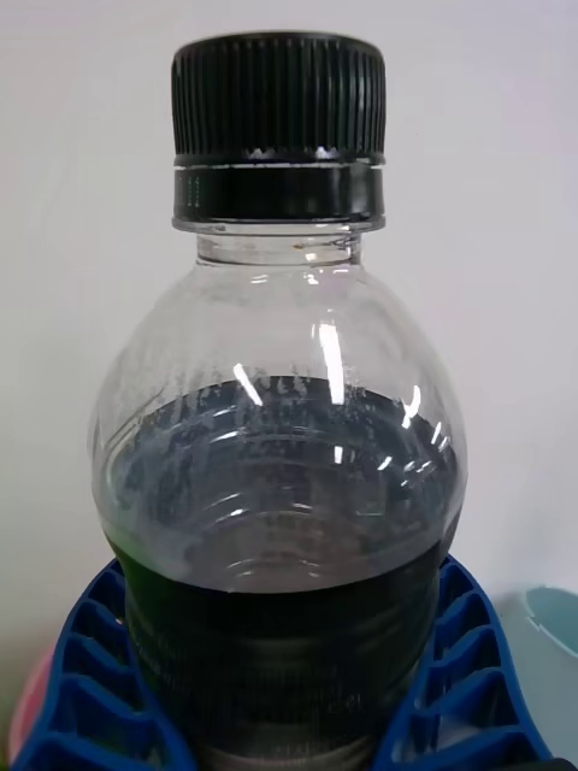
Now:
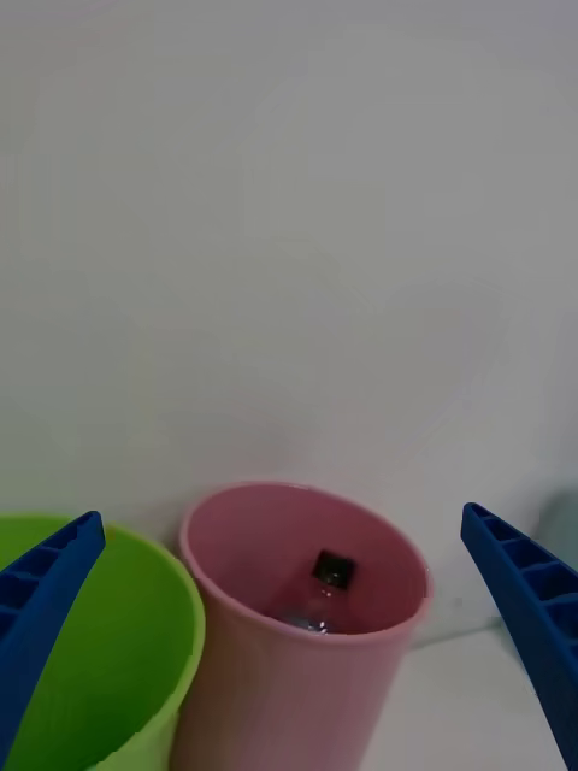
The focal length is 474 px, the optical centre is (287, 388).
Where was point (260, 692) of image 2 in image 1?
out of view
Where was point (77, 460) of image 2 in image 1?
out of view
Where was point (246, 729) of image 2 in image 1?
out of view
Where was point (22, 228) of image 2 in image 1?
out of view
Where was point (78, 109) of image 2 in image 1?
out of view
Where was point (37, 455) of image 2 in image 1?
out of view
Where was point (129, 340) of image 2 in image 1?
out of view
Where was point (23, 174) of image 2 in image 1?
out of view
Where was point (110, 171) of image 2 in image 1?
out of view
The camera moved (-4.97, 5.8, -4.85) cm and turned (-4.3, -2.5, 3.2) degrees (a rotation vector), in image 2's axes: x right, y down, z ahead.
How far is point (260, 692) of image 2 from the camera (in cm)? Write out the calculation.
In image 1: out of view, so can't triangulate
Depth ≈ 24.9 cm
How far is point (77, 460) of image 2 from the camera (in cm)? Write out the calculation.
In image 1: out of view, so can't triangulate
Depth ≈ 31.1 cm
